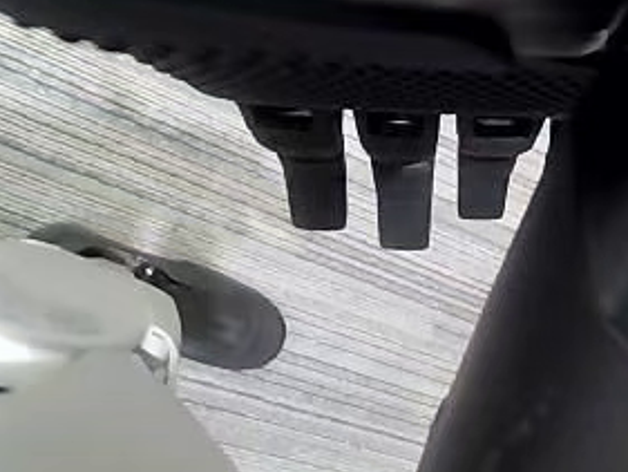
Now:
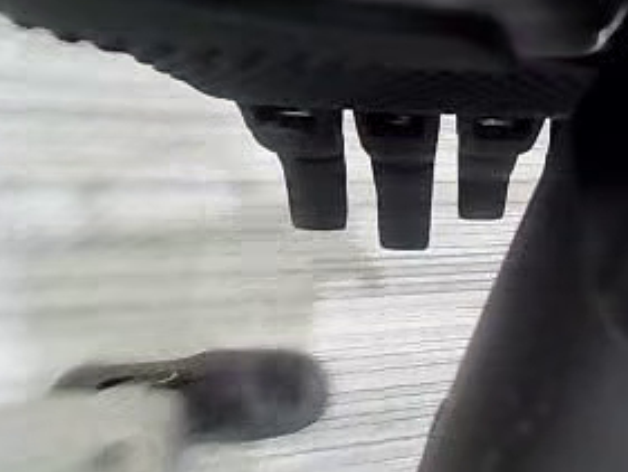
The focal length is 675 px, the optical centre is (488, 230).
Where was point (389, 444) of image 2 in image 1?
[286, 421]
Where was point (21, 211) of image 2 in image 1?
[45, 64]
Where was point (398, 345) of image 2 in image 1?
[334, 334]
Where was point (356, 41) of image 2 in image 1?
on the gripper
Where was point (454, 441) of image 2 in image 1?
on the gripper
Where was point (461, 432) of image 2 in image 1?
on the gripper
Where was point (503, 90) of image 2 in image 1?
on the gripper
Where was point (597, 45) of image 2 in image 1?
on the gripper
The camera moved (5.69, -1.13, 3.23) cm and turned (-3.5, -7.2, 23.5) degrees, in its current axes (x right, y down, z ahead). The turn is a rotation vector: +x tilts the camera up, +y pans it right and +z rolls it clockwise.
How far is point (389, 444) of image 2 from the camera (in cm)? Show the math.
In image 1: (286, 421)
Lens distortion: small
Corrected for the turn = (286, 421) rotated by (3.5, 7.2, -23.5) degrees = (456, 420)
Shift in x = 456 - 389 = 67 px
Pixels from centre = 456 - 488 = -32 px
Depth = (focal length * move right - pixels from centre * move ahead) / shift = (675 * 5.69 - (-32) * 3.23) / 67 = (3840.75 - (-103.36)) / 67 = 3944.11 / 67 = 58.9 cm
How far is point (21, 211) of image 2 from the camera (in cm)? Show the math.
In image 1: (45, 64)
Lens distortion: small
Corrected for the turn = (45, 64) rotated by (3.5, 7.2, -23.5) degrees = (118, 198)
Shift in x = 118 - 21 = 97 px
Pixels from centre = 118 - 488 = -370 px
Depth = (focal length * move right - pixels from centre * move ahead) / shift = (675 * 5.69 - (-370) * 3.23) / 97 = (3840.75 - (-1195.1)) / 97 = 5035.85 / 97 = 51.9 cm
